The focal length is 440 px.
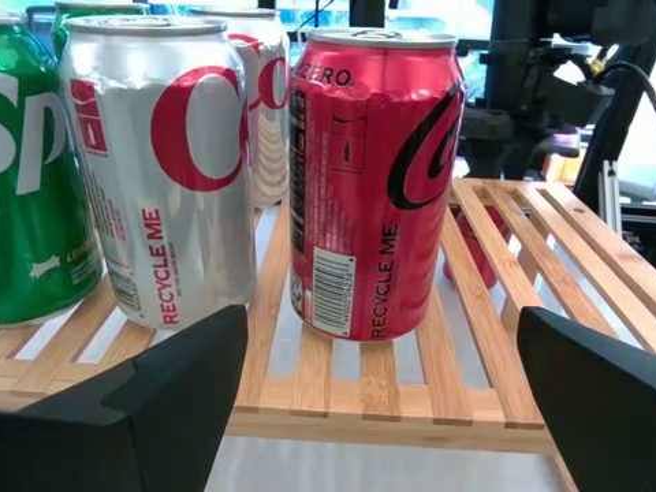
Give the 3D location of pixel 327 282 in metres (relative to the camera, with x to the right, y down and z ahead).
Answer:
(0.000, 0.015, 0.178)

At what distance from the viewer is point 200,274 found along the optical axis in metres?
0.180

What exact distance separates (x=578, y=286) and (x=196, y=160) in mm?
219

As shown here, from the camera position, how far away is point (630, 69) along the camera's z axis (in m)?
0.559

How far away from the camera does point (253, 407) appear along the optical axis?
168 mm

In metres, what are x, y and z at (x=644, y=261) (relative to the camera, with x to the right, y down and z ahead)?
(0.198, 0.010, 0.274)

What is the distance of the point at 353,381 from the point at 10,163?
0.154 metres

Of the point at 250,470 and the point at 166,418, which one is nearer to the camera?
the point at 166,418

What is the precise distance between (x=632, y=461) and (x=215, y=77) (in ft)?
0.490

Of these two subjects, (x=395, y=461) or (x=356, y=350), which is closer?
(x=356, y=350)

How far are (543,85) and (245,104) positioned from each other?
357 mm

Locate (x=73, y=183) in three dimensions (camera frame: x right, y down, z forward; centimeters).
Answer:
(-10.9, -2.7, 18.8)

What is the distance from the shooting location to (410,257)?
0.174 m

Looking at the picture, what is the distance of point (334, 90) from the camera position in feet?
0.461

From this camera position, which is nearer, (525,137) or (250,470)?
(250,470)

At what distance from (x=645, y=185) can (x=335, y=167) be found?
1.217 m

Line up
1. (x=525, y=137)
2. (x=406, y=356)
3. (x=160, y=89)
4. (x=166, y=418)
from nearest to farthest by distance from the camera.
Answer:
(x=166, y=418)
(x=160, y=89)
(x=406, y=356)
(x=525, y=137)

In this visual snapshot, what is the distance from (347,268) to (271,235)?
0.392 feet

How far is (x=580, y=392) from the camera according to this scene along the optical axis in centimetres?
7.9

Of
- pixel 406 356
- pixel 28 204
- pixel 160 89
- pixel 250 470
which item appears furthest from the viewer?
pixel 250 470

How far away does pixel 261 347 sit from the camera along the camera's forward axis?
19.3 centimetres

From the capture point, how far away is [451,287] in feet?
0.894

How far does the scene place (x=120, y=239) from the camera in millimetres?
169
